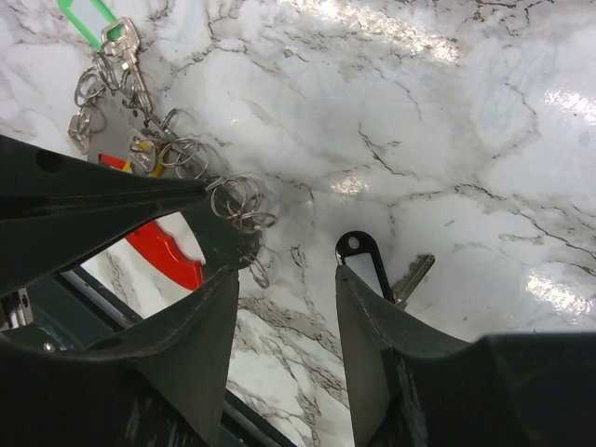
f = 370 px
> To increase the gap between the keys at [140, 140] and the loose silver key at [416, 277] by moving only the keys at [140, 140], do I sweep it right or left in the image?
left
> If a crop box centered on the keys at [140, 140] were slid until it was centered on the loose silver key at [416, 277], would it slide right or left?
right
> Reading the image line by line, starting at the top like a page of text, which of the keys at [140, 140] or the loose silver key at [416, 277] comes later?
the loose silver key
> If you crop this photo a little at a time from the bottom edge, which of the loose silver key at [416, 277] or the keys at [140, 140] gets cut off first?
the loose silver key
